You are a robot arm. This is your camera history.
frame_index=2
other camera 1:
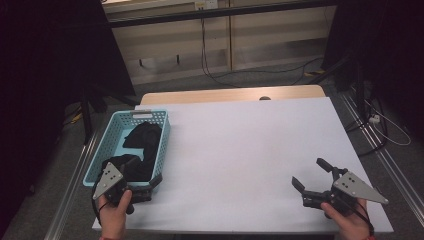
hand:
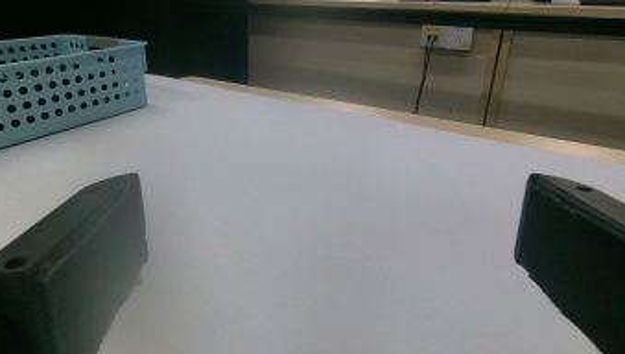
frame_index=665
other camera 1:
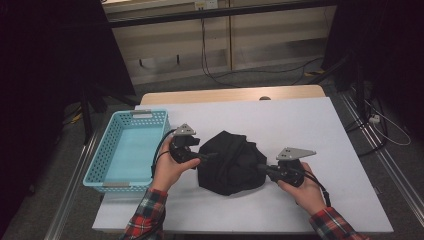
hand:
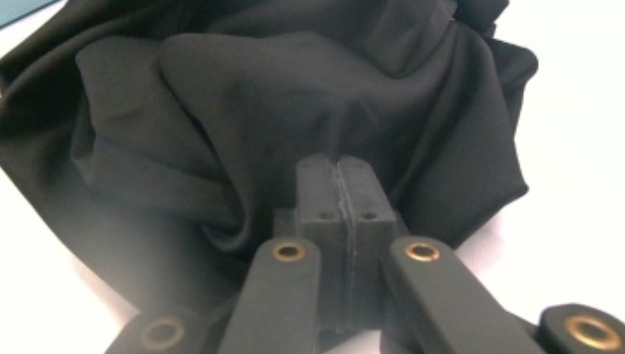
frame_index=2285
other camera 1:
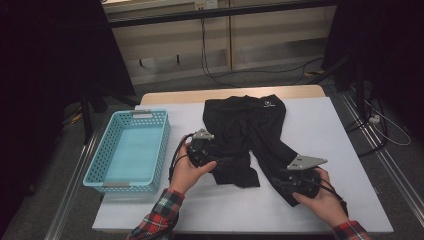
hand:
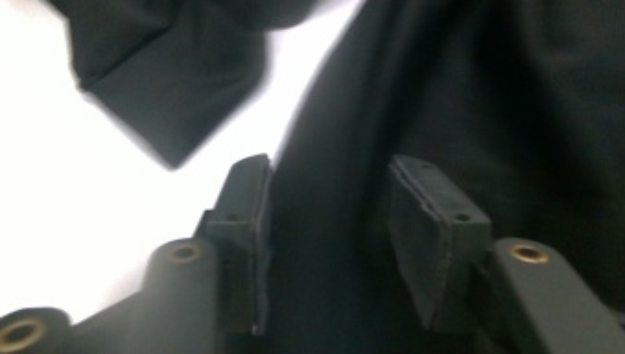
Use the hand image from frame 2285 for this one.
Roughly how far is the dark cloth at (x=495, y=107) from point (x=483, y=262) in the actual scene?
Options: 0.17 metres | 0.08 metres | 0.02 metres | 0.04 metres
0.08 metres
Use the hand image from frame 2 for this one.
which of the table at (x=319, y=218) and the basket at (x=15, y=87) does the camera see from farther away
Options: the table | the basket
the basket
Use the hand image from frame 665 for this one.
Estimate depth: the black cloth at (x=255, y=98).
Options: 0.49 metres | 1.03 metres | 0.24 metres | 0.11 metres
0.11 metres
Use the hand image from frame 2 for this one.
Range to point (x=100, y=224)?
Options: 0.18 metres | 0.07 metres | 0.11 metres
0.07 metres
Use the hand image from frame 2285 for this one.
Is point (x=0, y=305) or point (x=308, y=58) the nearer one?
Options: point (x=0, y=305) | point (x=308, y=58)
point (x=0, y=305)
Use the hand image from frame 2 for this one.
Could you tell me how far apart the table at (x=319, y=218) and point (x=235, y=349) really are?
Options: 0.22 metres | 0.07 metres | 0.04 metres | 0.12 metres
0.12 metres
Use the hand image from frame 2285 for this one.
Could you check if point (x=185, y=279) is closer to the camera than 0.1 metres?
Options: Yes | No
Yes
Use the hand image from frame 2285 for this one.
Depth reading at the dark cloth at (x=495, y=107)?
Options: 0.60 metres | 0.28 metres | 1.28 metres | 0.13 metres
0.13 metres
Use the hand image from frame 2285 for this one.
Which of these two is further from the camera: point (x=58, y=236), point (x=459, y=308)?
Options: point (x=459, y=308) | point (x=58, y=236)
point (x=58, y=236)
